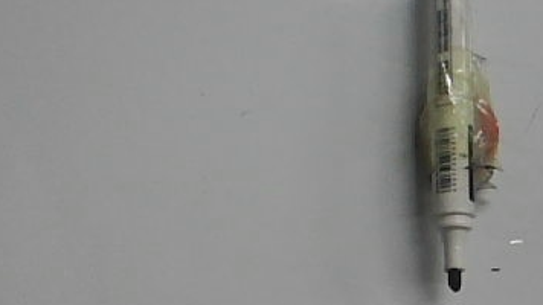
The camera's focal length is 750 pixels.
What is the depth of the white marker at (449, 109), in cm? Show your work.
Real size: about 2.7 cm
Edges: (418, 115), (491, 103)
Size in pixels = sqrt((491 - 418)^2 + (115 - 103)^2) = 74 px
Distance = focal length * real size / size in pixels = 750 * 2.7 / 74 = 27.4 cm
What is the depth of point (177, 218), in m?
0.286
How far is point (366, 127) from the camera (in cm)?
29.2
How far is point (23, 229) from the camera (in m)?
0.285
